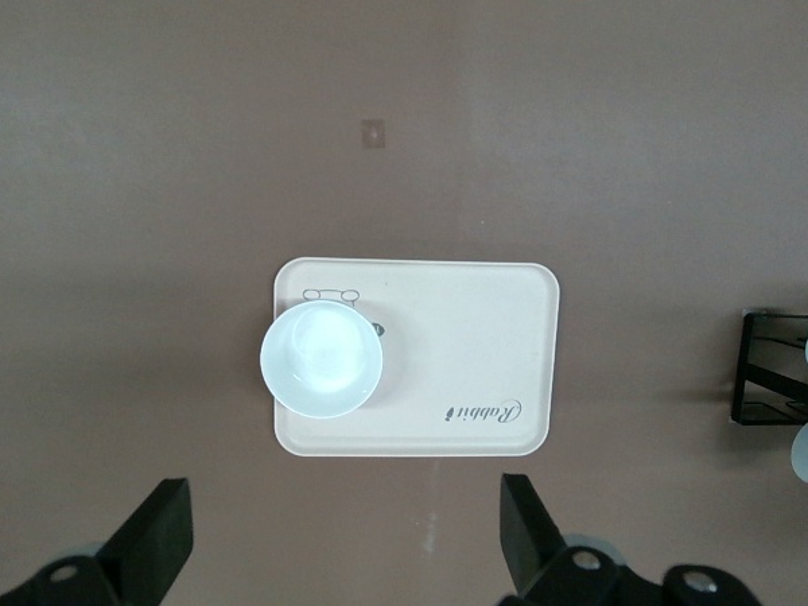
(1) The white bowl at column 321, row 353 is on the left or the right of the end effector?
Solution: left
(2) Distance from the jaw tips to the white bowl at column 321, row 353 along the approach axis, in centimeters?
Solution: about 38.6 cm
